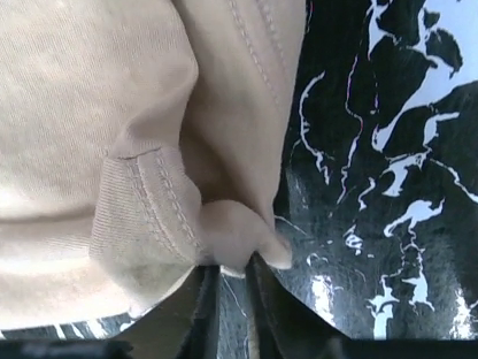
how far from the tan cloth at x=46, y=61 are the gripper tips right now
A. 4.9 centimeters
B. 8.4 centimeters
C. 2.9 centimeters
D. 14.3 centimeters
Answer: B. 8.4 centimeters
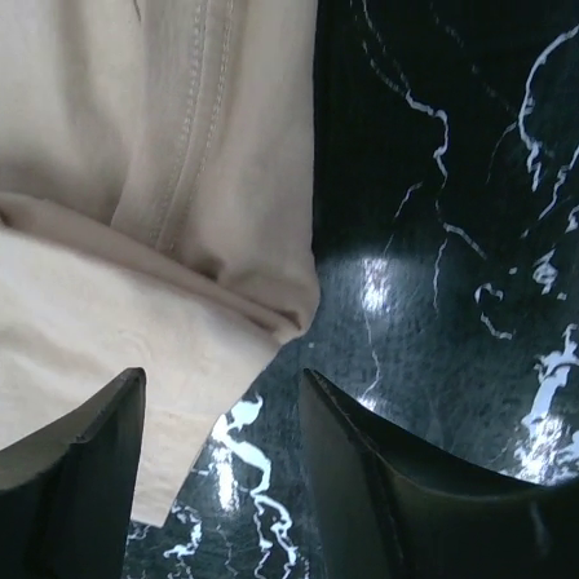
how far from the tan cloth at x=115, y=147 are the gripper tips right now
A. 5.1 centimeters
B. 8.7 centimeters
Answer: B. 8.7 centimeters
